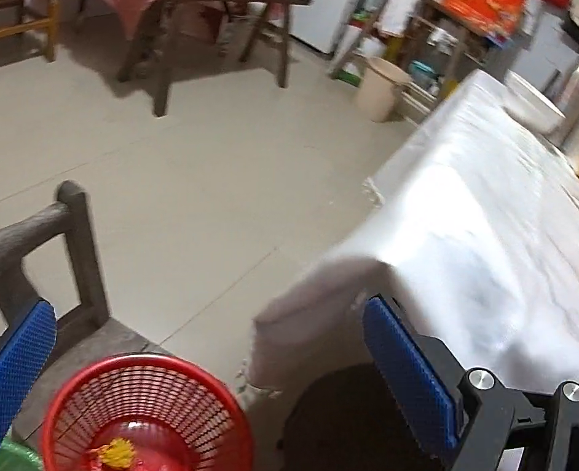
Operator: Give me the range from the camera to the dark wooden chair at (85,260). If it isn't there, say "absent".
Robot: Estimated at 0.42 m.
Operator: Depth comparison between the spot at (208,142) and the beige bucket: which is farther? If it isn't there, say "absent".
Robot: The beige bucket is the more distant one.
